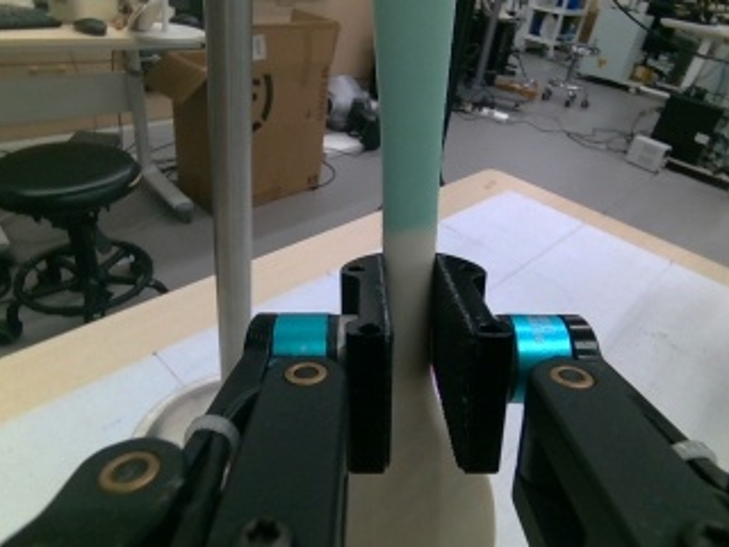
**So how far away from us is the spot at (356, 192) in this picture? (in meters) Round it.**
2.15

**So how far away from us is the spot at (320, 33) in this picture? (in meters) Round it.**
1.76

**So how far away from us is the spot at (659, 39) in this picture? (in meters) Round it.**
4.48

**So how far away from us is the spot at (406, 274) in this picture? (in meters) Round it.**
0.09

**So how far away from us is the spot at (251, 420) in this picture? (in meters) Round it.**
0.06

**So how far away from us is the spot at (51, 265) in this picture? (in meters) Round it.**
1.28

